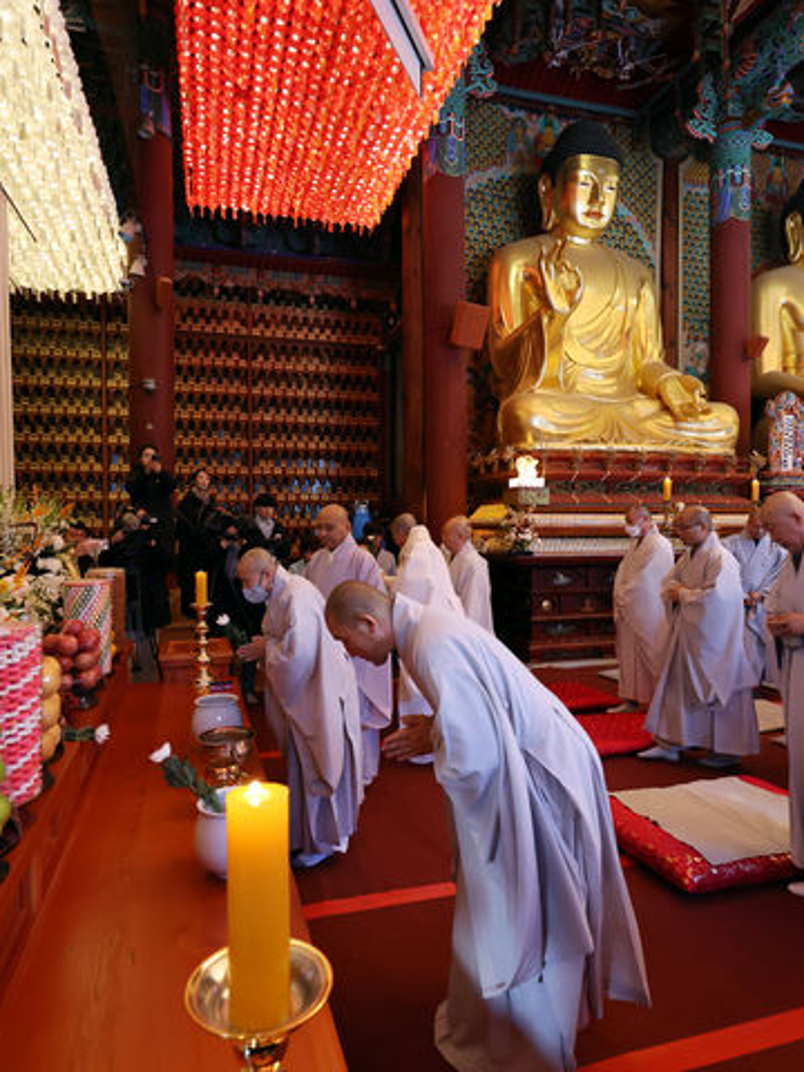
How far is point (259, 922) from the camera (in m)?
0.668
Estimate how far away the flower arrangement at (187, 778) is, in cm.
176.3
